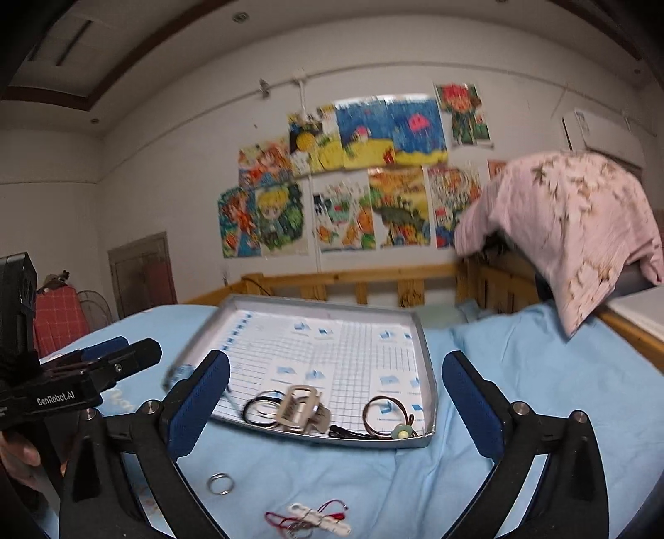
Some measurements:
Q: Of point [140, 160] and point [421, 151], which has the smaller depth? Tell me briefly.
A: I'd say point [421, 151].
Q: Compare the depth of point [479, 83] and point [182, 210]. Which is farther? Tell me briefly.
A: Point [182, 210] is the farther one.
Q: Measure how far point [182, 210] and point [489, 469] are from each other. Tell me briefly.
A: Roughly 170.2 cm in a straight line.
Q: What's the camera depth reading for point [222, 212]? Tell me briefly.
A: That's 127.3 cm.
